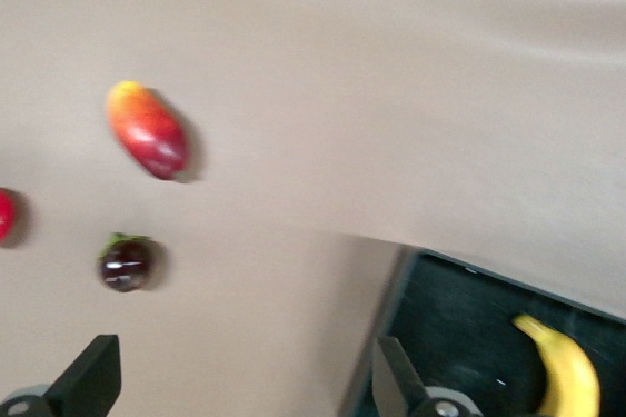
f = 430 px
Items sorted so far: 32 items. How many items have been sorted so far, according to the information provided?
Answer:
32 items
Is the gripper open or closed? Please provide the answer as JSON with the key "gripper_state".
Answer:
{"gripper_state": "open"}
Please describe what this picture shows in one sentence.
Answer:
The picture shows a red and yellow mango-like fruit, a small dark fruit with a green top, and a partly visible red object on a light beige surface, with a yellow banana in a dark bin at the lower right and two dark gripper fingers at the bottom edge.
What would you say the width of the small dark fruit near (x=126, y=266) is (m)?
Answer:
around 0.057m
